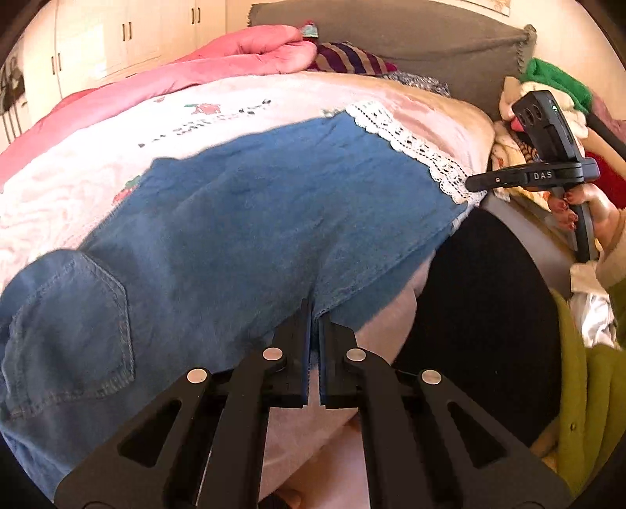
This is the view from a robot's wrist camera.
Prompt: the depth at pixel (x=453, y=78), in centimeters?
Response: ~91 centimeters

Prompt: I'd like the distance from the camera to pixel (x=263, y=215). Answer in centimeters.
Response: ~17 centimeters

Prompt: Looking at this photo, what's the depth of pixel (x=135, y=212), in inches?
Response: ~6 inches

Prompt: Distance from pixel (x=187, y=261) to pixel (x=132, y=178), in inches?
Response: ~9 inches

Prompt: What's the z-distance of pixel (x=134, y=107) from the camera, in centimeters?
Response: ~47 centimeters

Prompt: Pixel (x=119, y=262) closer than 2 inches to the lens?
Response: No

